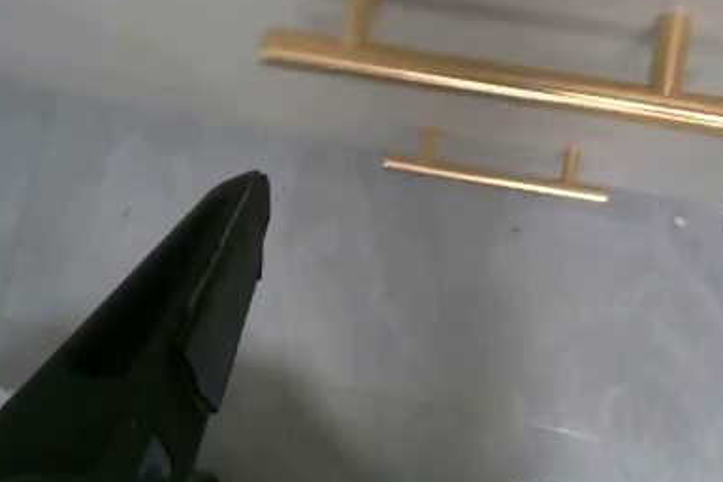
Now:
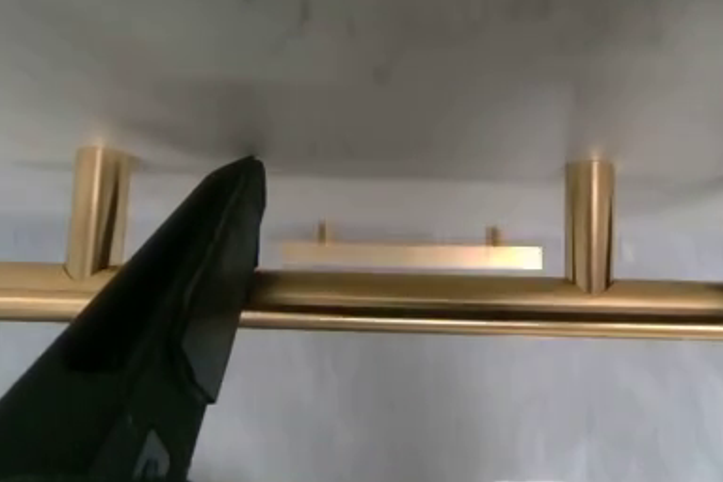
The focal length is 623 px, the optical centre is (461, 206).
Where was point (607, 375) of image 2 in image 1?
[644, 330]
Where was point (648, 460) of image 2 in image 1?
[671, 409]
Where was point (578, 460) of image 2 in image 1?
[607, 401]
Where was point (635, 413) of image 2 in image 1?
[665, 366]
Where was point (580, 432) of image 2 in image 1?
[614, 375]
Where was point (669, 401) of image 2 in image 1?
[697, 361]
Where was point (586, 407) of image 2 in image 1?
[622, 355]
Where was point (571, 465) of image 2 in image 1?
[600, 406]
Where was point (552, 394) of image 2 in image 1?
[593, 339]
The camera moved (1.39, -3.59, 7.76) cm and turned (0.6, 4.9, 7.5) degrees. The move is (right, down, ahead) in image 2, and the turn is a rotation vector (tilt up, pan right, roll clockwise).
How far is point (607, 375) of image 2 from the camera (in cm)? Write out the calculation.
In image 1: (644, 330)
Lens distortion: small
Corrected for the turn = (644, 330) rotated by (-0.6, -4.9, -7.5) degrees = (602, 313)
Shift in y = 313 - 375 = -62 px
Pixels from centre = 313 - 206 = 107 px
Depth = (focal length × move down - pixels from centre × move ahead) / shift = (623 × (-3.59) - 107 × 7.76) / (-62) = (-2236.57 - 830.32) / (-62) = -3066.89 / (-62) = 49.5 cm
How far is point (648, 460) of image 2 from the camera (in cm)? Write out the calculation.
In image 1: (671, 409)
Lens distortion: small
Corrected for the turn = (671, 409) rotated by (-0.6, -4.9, -7.5) degrees = (638, 386)
Shift in y = 386 - 460 = -74 px
Pixels from centre = 386 - 206 = 180 px
Depth = (focal length × move down - pixels from centre × move ahead) / shift = (623 × (-3.59) - 180 × 7.76) / (-74) = (-2236.57 - 1396.8) / (-74) = -3633.37 / (-74) = 49.1 cm
